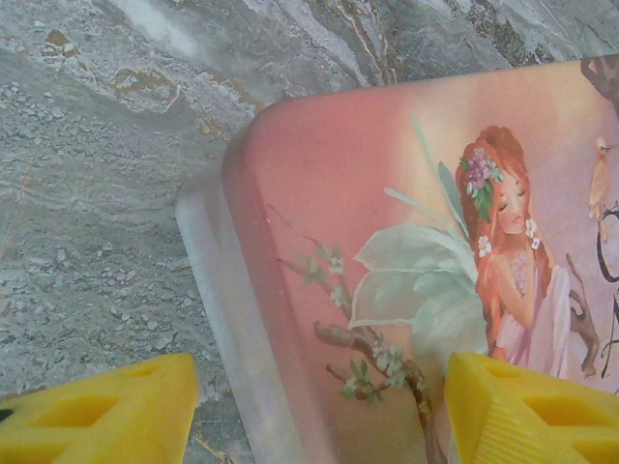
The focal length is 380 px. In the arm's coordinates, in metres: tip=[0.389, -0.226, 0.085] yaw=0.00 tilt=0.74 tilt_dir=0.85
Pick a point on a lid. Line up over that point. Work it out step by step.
Lid: pixel (406, 251)
Going straight down, the gripper lands at: (319, 375)
Error right in the picture: about 0.013 m
Error up in the picture: about 0.030 m
Picture right, in the arm's axes = (cos(yaw), sin(yaw)) = (cos(0.00), sin(0.00)) = (1.000, 0.000)
Picture up, in the arm's axes = (-sin(yaw), cos(yaw)) = (0.000, 1.000)
Move = error right * picture right + error up * picture up = 0.013 * (1.000, 0.000) + 0.030 * (0.000, 1.000) = (0.013, 0.030) m
Goal = tip + move = (0.389, -0.226) + (0.013, 0.030) = (0.402, -0.196) m
Length of the move = sqrt(0.013^2 + 0.030^2) = 0.033 m
Lined up already (within 0.02 m)? 0.033 >= 0.02, so no
